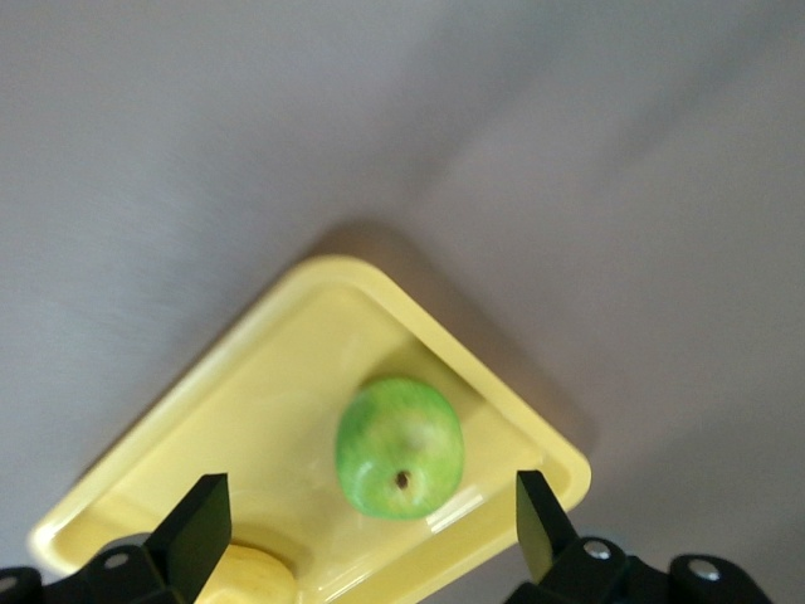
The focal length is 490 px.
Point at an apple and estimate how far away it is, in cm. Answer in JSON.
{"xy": [400, 448], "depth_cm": 27.9}
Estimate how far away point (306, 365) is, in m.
0.32
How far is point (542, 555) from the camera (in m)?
0.12
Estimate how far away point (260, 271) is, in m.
0.28
